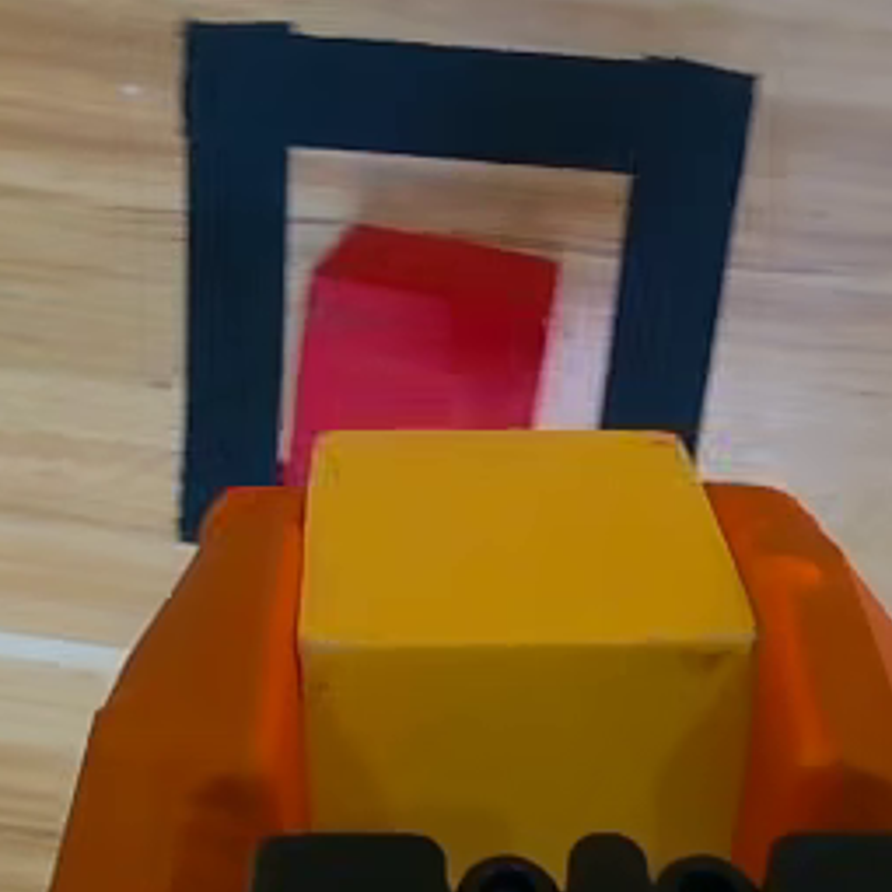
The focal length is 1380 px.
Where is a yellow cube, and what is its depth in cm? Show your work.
Pixel: (526, 631)
Endpoints: (302, 654), (750, 654)
Apparent span = 750 − 302 = 448 px
Actual span ≈ 3.9 cm
Distance from the camera = focal length × actual span / apparent span = 1380 × 3.9 / 448 = 12.0 cm
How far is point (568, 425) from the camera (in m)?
0.267
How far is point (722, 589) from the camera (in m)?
0.124
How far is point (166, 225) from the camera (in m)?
0.260
